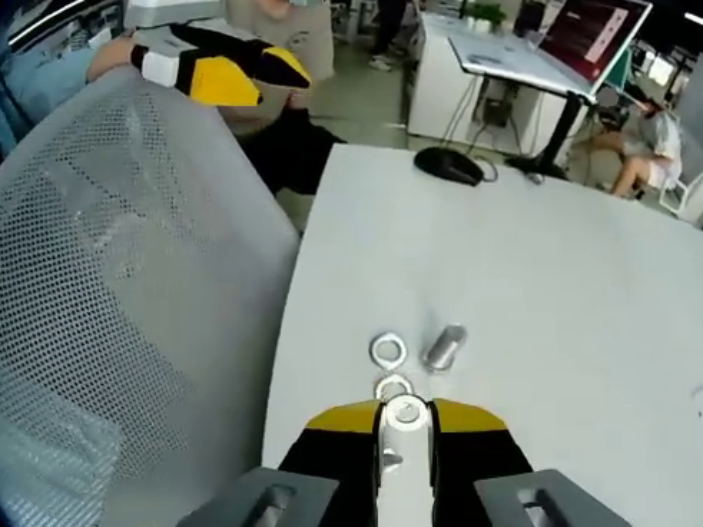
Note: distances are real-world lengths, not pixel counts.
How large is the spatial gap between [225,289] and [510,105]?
2.659m

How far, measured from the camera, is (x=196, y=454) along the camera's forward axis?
0.193 m

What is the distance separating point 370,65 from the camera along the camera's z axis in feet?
10.249

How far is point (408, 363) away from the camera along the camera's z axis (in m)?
0.269

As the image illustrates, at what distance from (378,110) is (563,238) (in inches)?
88.54

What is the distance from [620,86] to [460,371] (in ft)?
5.771

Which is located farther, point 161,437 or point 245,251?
point 245,251

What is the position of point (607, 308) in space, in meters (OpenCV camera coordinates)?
(0.345, 0.062, 0.300)

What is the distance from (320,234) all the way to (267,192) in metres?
0.085

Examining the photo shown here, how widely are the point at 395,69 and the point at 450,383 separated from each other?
376.3 cm

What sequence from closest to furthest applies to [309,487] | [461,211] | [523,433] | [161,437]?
[309,487]
[161,437]
[523,433]
[461,211]

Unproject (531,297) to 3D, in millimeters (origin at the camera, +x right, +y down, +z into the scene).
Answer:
(213, 40, 313)

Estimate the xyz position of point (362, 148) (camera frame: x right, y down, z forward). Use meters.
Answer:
(0.016, -0.196, 0.489)

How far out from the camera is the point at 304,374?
0.261m

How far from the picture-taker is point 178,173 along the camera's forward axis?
212 millimetres

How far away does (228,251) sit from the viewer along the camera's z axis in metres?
0.276

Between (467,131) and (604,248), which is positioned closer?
(604,248)

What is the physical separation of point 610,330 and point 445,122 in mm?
1957

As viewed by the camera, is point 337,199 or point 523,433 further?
point 337,199

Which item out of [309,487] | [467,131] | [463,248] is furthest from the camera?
[467,131]

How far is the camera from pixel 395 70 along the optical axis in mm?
3040

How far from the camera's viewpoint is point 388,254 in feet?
1.143

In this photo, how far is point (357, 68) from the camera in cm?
304.7
